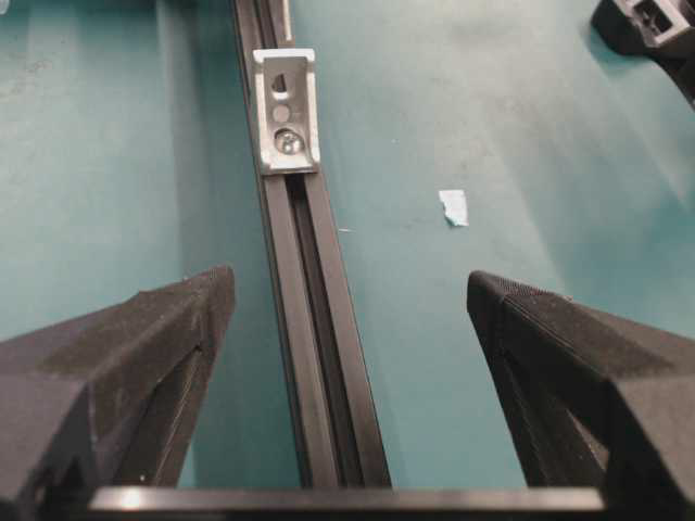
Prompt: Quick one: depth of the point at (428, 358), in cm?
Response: The camera is 23.1 cm from the point at (428, 358).

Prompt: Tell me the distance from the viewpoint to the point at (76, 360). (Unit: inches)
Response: I'd estimate 3.9 in.

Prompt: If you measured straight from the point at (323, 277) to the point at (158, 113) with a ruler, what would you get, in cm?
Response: They're about 12.1 cm apart.

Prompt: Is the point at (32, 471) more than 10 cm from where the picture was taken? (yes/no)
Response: No.

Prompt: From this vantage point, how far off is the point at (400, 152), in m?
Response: Close to 0.285 m.

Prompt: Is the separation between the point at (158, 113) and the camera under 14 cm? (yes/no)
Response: No.

